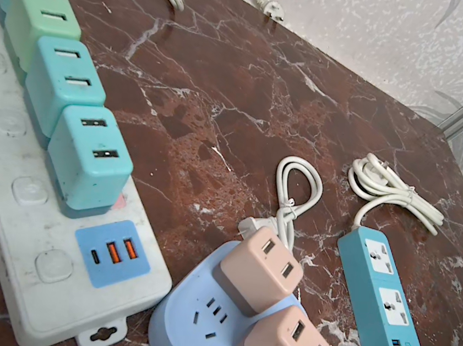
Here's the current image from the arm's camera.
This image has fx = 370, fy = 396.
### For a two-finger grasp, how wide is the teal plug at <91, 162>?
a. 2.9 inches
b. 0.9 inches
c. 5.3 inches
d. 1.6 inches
d.

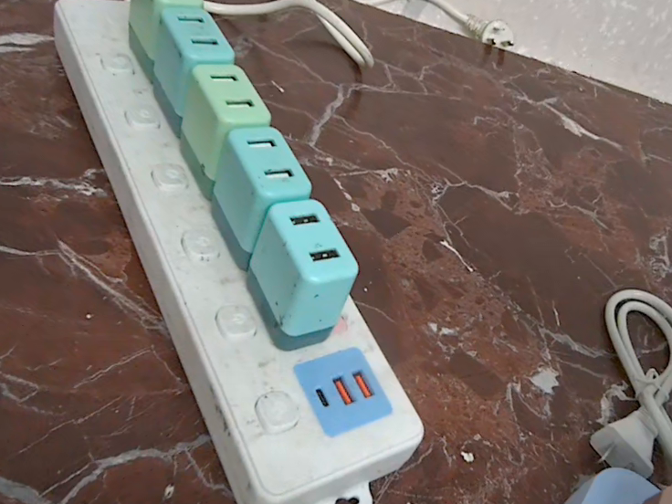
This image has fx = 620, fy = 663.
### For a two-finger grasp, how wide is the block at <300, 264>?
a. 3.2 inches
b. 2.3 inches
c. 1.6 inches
c.

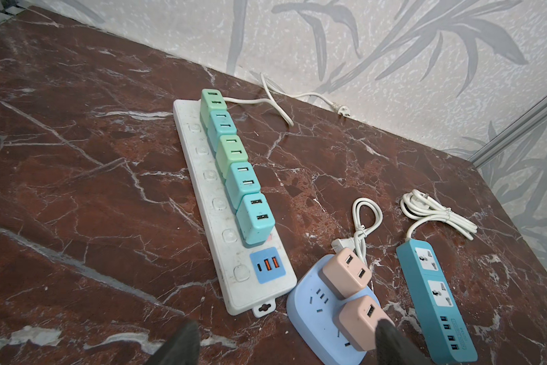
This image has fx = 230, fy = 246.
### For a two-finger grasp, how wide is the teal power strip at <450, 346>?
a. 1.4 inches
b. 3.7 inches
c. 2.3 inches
c.

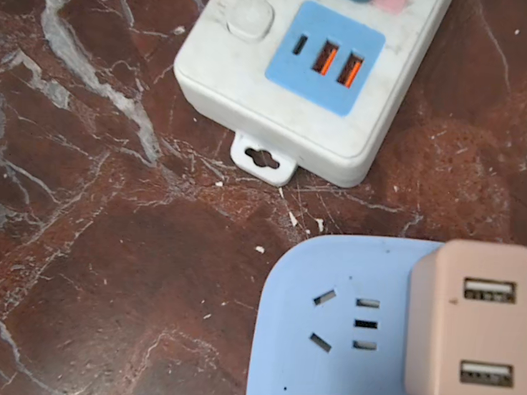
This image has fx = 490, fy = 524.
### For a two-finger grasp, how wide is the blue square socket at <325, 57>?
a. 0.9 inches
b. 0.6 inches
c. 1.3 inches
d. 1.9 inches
c.

